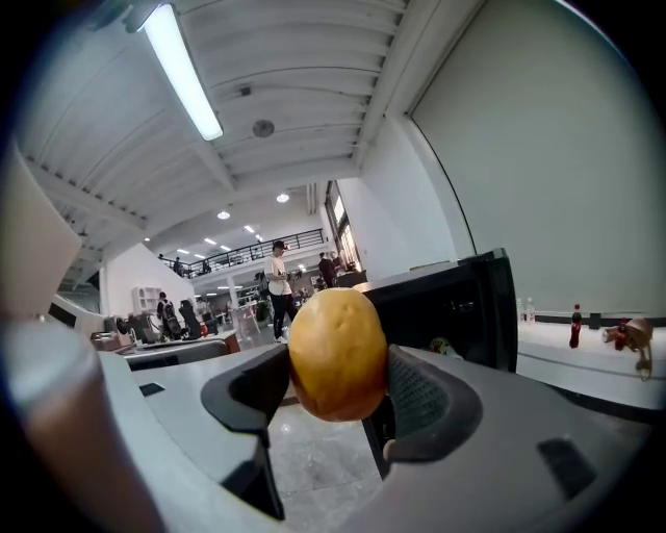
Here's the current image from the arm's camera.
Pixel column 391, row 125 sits 4.6 feet from the camera.
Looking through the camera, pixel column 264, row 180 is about 7.2 feet away.
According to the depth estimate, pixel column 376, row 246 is 9.1 feet from the camera.
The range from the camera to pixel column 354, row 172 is 8.3 feet.
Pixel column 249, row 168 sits 6.7 feet from the camera.
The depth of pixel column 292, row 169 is 7.6 feet.
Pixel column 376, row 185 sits 7.2 feet from the camera.
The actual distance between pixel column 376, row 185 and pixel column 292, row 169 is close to 4.5 feet.
